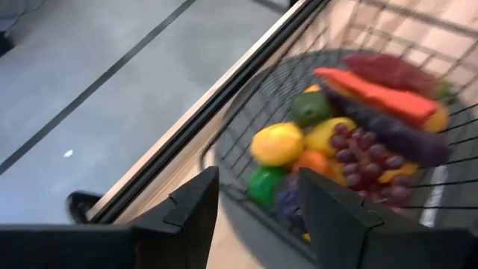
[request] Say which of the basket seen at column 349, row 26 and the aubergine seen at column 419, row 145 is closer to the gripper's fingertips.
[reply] The aubergine.
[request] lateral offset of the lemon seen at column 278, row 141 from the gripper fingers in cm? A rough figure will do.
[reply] About 3 centimeters to the right, I think.
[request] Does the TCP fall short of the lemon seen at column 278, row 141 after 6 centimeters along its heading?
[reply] Yep
